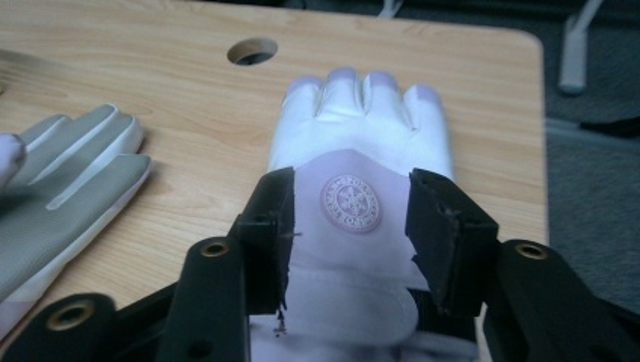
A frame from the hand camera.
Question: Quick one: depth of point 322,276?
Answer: approx. 5.1in

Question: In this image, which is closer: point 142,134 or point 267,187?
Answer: point 267,187

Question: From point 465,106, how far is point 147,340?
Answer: approx. 9.8in

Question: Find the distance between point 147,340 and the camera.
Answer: approx. 2.4in

